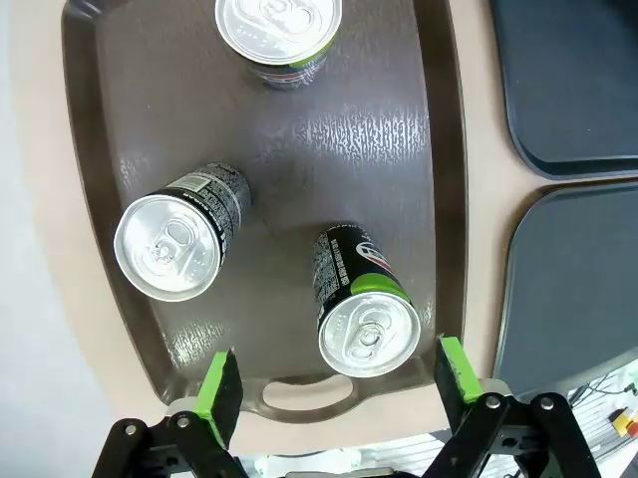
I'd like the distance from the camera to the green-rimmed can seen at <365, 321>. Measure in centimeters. Close to 17 centimeters.
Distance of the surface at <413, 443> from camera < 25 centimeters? Nope
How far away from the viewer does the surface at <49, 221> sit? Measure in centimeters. The surface at <49, 221> sits about 26 centimeters away.
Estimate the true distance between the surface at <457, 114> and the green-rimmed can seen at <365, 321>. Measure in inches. roughly 6 inches
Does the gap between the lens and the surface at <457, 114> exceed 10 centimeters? Yep
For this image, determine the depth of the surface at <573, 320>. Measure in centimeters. Roughly 34 centimeters from the viewpoint.
